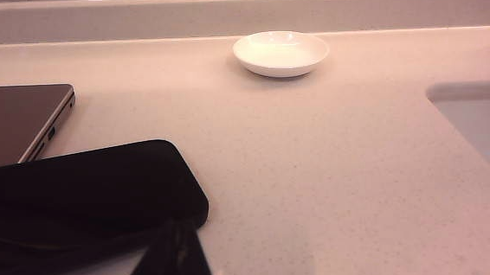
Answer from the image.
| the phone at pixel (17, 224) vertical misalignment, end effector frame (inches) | down 3.8 |
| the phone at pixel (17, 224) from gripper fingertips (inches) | 6.4 |
